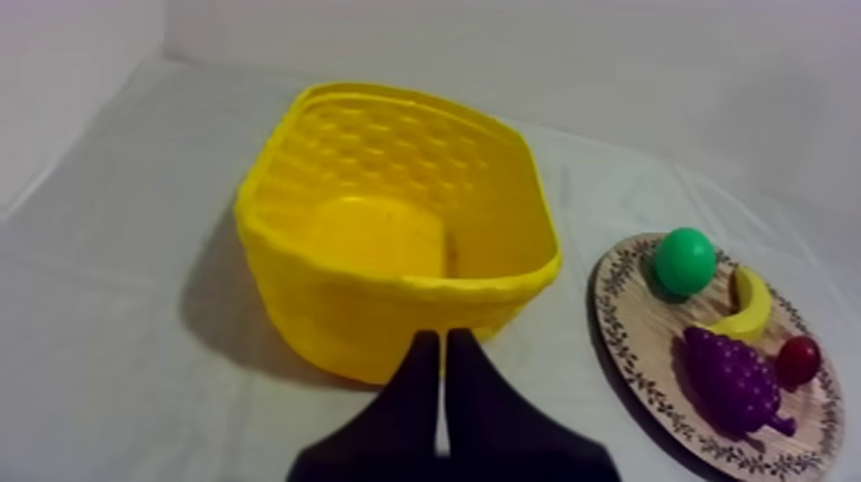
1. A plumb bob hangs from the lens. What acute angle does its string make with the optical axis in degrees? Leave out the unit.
51
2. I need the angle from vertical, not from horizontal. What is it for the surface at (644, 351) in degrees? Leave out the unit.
82
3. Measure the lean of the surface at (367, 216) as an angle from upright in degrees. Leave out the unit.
88
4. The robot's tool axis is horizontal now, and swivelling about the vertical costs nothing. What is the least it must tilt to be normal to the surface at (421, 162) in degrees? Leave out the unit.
9
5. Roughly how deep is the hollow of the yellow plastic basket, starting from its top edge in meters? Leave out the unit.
0.10
